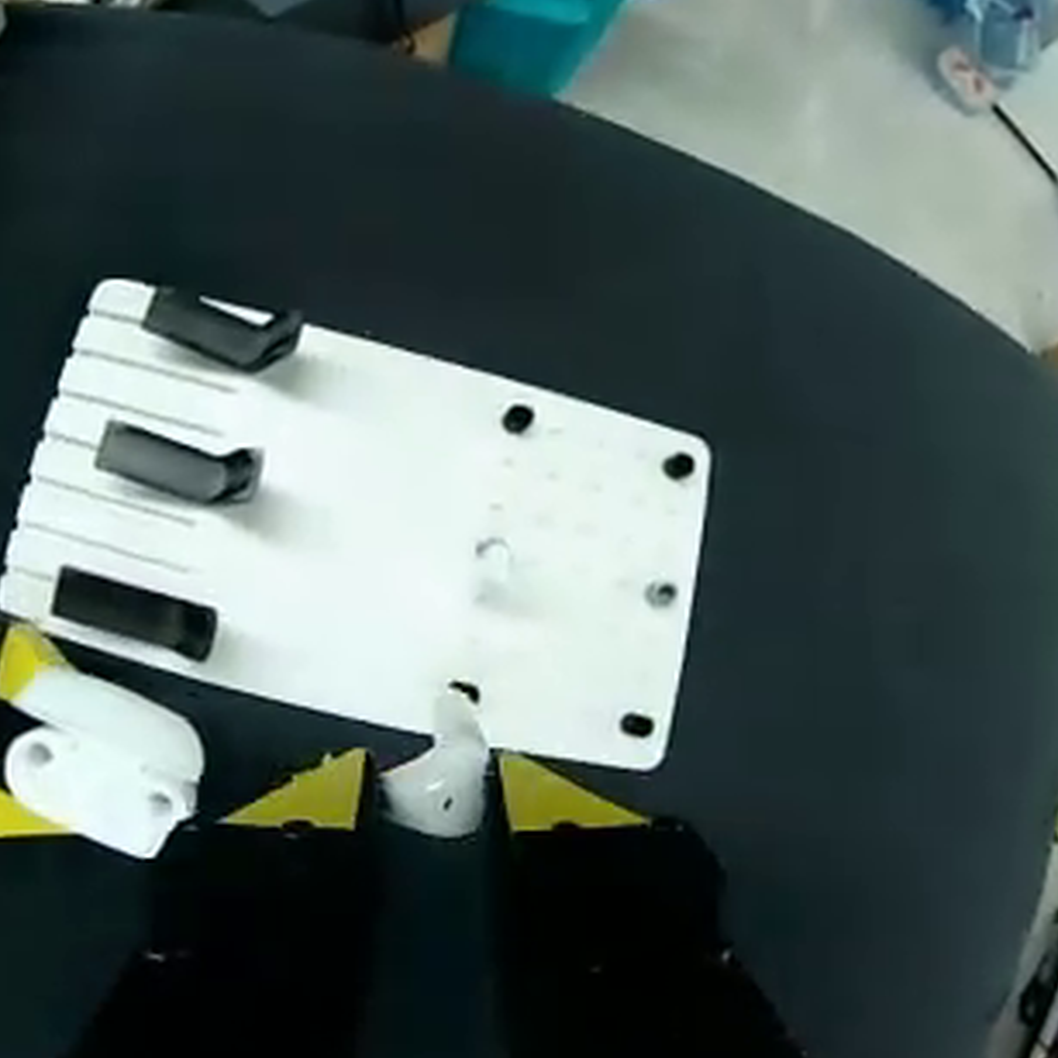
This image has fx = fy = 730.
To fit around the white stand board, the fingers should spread 15.6 centimeters.
